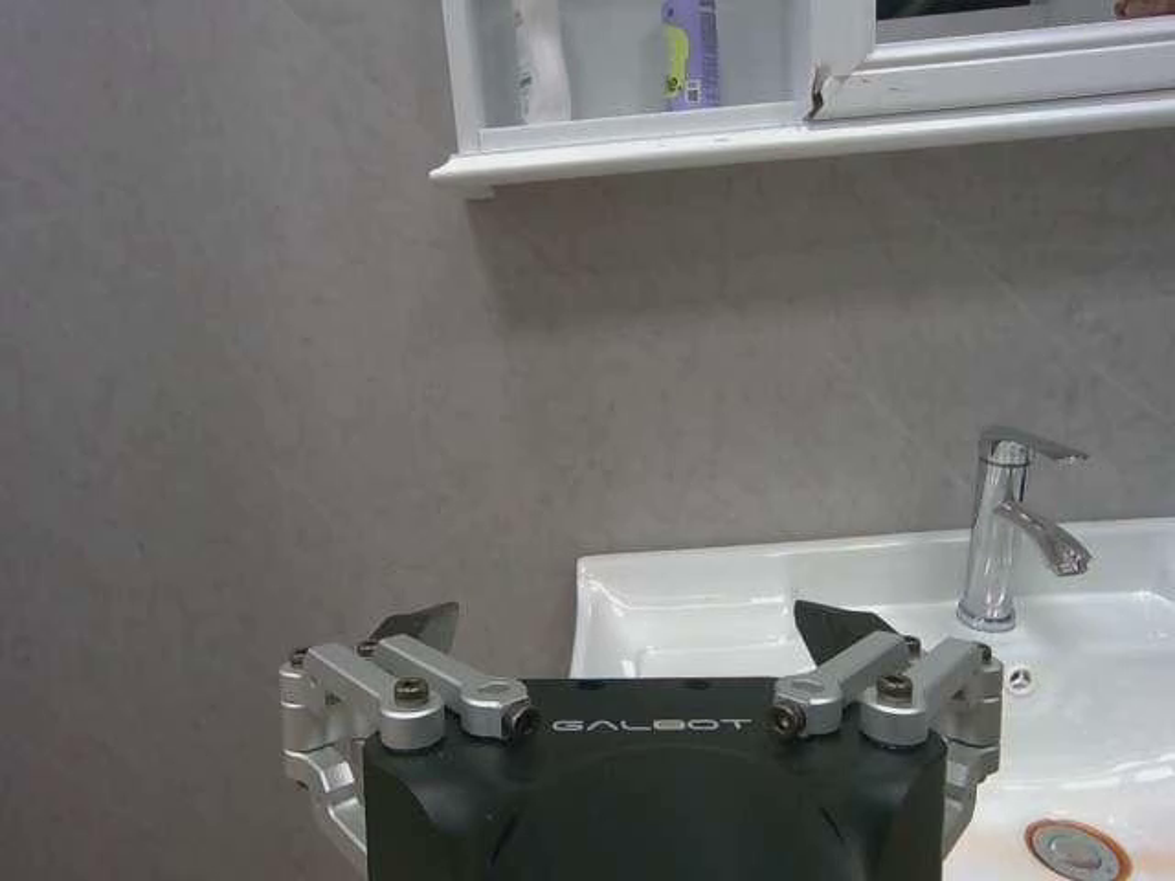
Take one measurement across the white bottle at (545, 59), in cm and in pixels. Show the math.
Actual size ≈ 3.7 cm
Edges: (519, 62), (565, 58)
Size in the image = √((565 − 519)² + (62 − 58)²) = 46 px
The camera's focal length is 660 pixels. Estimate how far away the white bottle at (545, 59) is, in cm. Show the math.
Distance = focal length × actual size / size in the image = 660 × 3.7 / 46 = 53.1 cm
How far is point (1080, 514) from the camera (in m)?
0.668
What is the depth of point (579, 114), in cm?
58.5
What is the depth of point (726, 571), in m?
0.669
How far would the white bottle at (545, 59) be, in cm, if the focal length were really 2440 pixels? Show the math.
Distance = focal length × actual size / size in the image = 2440 × 3.7 / 46 = 196.3 cm
